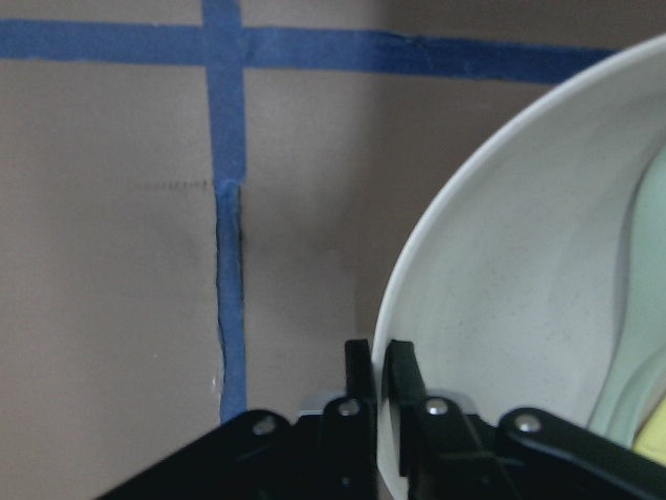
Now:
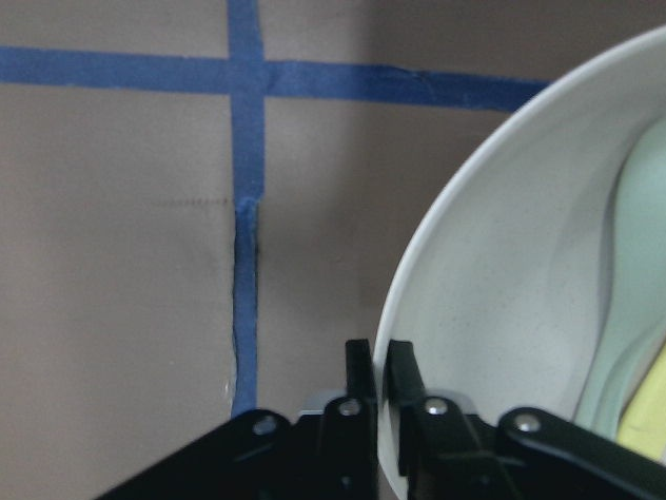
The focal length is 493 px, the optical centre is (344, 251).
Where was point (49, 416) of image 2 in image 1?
[89, 375]
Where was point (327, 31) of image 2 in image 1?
out of view
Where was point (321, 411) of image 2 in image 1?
on the gripper
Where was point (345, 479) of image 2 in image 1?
on the gripper
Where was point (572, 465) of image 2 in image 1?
on the gripper
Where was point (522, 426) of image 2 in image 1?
on the gripper
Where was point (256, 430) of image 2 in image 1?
on the gripper
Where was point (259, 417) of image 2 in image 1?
on the gripper
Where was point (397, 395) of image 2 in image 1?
on the gripper
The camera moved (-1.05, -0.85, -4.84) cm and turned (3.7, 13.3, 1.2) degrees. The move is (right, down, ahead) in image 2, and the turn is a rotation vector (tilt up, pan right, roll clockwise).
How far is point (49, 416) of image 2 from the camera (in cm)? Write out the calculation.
Same point in image 1: (89, 375)
Lens distortion: small
Without the rotation = (89, 375) rotated by (-3.7, -13.3, -1.2) degrees = (-84, 442)
Disparity in x = -84 - 49 = -133 px
Pixels from centre = -84 - 344 = -428 px
Depth = (focal length × move right - pixels from centre × move ahead) / disparity = (493 × (-1.05) - (-428) × (-4.84)) / (-133) = (-517.65 - 2071.52) / (-133) = -2589.17 / (-133) = 19.5 cm
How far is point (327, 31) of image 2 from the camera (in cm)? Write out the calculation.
Same point in image 1: out of view, so can't triangulate
Estimated depth ≈ 16.7 cm
